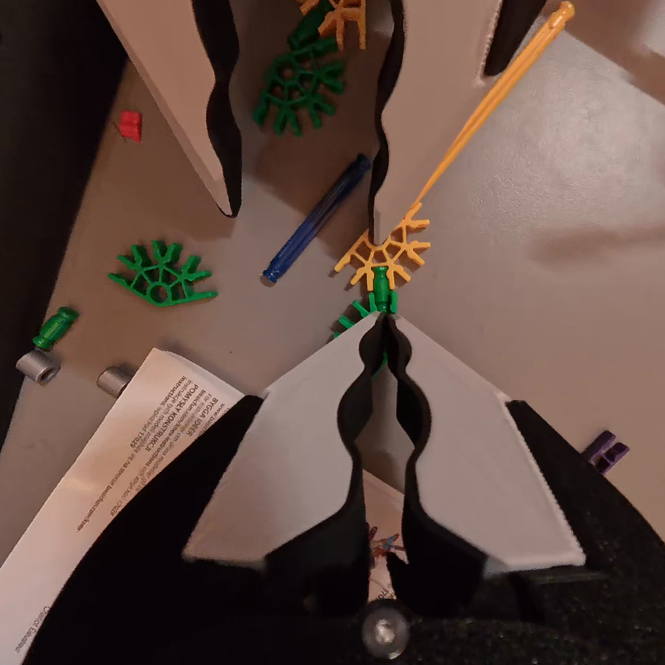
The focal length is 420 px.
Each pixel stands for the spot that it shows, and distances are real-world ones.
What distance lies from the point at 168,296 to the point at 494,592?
0.15 meters

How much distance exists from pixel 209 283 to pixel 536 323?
0.13 meters

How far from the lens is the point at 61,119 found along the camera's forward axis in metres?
0.16

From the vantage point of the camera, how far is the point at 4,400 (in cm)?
17.8

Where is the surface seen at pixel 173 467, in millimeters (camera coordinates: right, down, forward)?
(-28, 26, 81)

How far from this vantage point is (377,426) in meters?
0.17

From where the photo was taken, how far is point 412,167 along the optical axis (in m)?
0.11

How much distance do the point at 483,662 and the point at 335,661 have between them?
0.056 feet

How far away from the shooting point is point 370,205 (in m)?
0.13

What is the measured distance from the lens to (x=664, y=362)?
0.15 meters

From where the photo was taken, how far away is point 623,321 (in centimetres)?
14.8

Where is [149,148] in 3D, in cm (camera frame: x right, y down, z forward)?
(-6.3, -6.4, 16.7)

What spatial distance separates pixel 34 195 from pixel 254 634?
0.16 meters

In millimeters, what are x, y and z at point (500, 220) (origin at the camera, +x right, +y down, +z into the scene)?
(64, -41, 152)

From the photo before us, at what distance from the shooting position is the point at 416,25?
0.09 metres

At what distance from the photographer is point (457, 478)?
0.07 m
